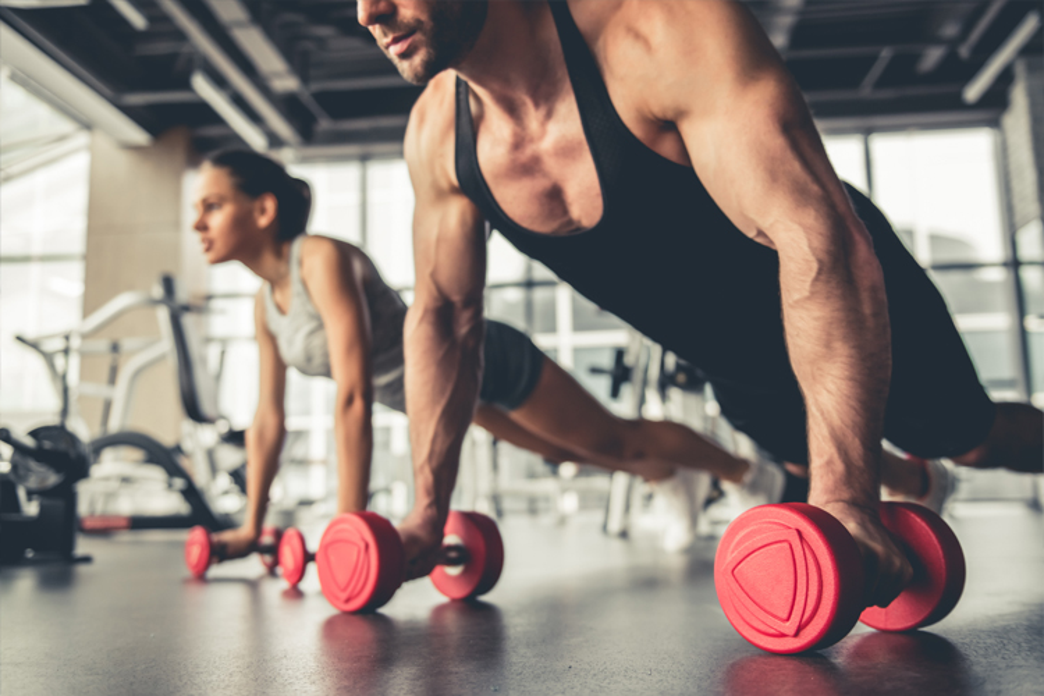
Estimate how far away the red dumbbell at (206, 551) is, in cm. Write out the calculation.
Edges: (184, 550), (277, 553)
Real size ≈ 20.5 cm
Apparent size = √((277 − 184)² + (553 − 550)²) = 93 px
Focal length ≈ 790 px
Depth = focal length × real size / apparent size = 790 × 20.5 / 93 = 174.1 cm
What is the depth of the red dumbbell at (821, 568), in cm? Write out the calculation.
Edges: (713, 578), (965, 575)
Real size ≈ 22.4 cm
Apparent size = √((965 − 713)² + (578 − 575)²) = 252 px
Depth = focal length × real size / apparent size = 790 × 22.4 / 252 = 70.2 cm
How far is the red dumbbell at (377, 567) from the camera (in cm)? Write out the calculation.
Edges: (316, 564), (503, 546)
Real size ≈ 25.0 cm
Apparent size = √((503 − 316)² + (564 − 546)²) = 188 px
Depth = focal length × real size / apparent size = 790 × 25.0 / 188 = 105.1 cm
